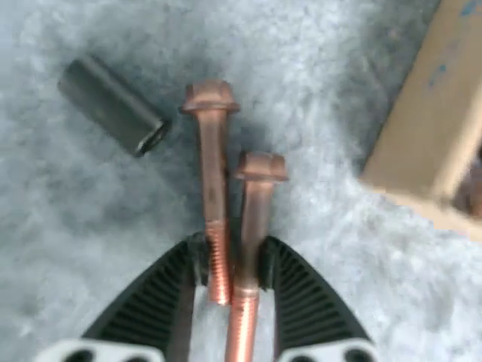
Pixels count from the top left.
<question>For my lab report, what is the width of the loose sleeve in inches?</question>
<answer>0.7</answer>
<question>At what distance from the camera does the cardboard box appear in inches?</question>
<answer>3.8</answer>
